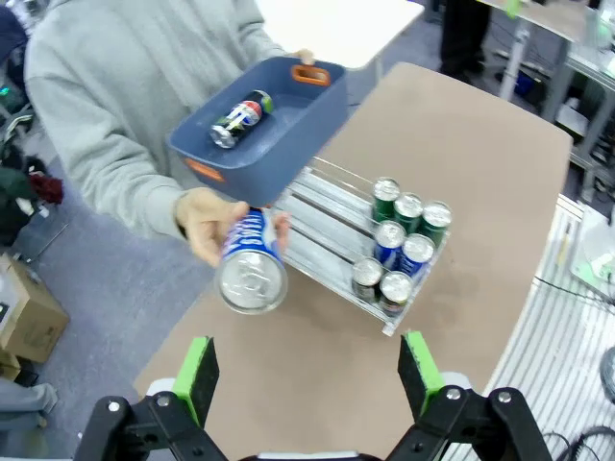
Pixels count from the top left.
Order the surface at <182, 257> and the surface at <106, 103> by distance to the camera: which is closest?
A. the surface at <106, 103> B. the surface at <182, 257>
A. the surface at <106, 103>
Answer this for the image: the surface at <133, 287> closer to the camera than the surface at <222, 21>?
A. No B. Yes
A. No
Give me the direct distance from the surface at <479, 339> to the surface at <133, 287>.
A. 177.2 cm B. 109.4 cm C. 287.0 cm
A. 177.2 cm
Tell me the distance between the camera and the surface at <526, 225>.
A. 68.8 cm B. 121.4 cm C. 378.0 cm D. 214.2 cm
A. 68.8 cm
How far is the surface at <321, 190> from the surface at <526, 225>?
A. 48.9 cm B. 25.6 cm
A. 48.9 cm
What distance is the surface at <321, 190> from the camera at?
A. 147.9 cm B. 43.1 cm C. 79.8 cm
C. 79.8 cm
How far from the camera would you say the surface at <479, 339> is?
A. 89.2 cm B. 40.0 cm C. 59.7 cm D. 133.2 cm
C. 59.7 cm
